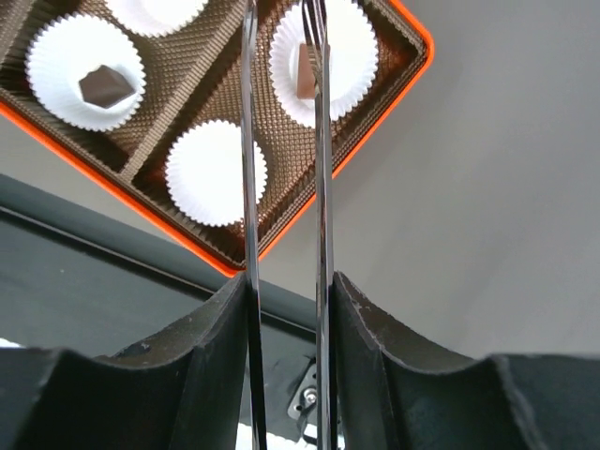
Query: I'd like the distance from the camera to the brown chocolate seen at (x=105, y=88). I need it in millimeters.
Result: I'd say 249 mm.
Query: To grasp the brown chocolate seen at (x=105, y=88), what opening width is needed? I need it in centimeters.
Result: Best guess: 3.2 cm.
